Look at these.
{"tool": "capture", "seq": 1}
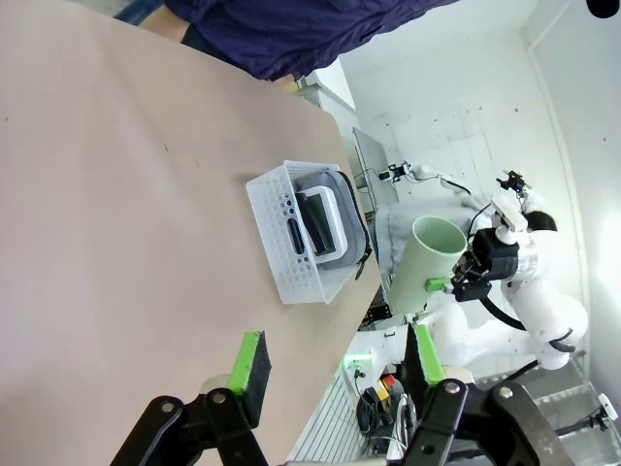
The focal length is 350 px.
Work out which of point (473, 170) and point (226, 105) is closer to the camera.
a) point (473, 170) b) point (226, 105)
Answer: b) point (226, 105)
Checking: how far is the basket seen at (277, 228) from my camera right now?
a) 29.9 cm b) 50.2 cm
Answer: b) 50.2 cm
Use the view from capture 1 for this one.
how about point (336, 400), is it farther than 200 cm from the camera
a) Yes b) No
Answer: b) No
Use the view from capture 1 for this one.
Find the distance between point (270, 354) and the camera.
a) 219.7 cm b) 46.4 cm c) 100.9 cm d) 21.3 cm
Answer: b) 46.4 cm
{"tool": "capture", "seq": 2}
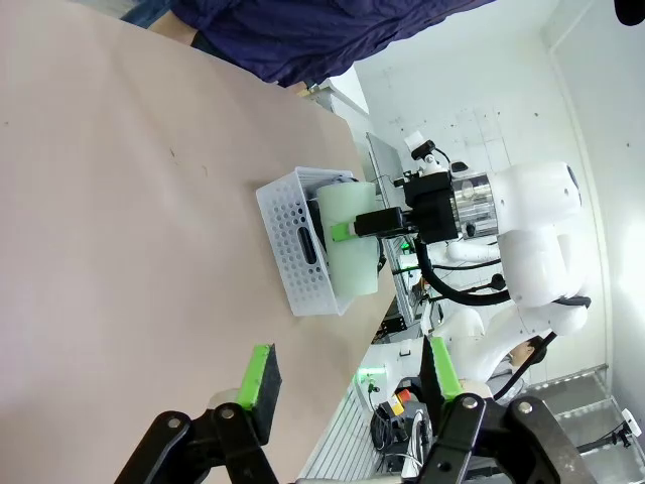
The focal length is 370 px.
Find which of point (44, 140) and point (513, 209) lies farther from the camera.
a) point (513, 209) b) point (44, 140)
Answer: a) point (513, 209)
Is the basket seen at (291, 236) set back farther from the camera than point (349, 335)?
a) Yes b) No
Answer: b) No
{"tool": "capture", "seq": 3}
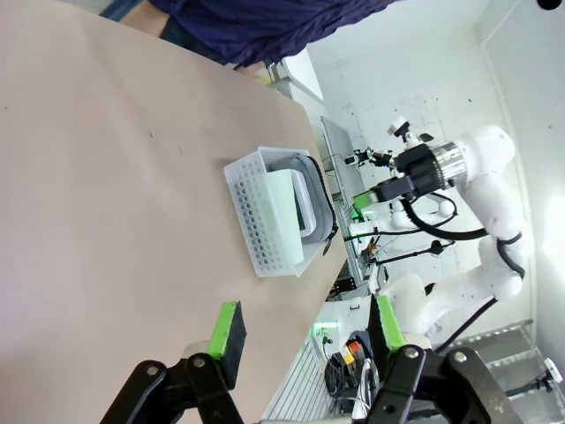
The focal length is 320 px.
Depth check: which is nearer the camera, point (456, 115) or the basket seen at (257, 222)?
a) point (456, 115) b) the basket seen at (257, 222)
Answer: b) the basket seen at (257, 222)
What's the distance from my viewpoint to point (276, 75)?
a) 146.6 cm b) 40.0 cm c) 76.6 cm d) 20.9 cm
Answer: a) 146.6 cm
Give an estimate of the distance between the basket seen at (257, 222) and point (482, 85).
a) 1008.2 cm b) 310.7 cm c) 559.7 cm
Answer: b) 310.7 cm
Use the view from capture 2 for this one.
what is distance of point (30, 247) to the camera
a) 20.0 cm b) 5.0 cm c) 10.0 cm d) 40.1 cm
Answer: a) 20.0 cm
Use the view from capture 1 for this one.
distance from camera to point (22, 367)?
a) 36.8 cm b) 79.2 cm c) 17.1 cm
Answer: c) 17.1 cm
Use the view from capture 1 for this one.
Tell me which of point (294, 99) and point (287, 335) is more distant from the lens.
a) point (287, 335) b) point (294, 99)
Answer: b) point (294, 99)
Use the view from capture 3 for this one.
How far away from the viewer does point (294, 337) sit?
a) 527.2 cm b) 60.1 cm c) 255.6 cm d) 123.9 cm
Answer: b) 60.1 cm
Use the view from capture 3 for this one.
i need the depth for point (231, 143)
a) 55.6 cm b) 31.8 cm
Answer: a) 55.6 cm
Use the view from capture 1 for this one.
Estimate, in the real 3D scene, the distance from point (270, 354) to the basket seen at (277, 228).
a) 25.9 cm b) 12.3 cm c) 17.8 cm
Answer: c) 17.8 cm
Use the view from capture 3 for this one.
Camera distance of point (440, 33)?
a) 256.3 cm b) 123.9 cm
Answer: a) 256.3 cm
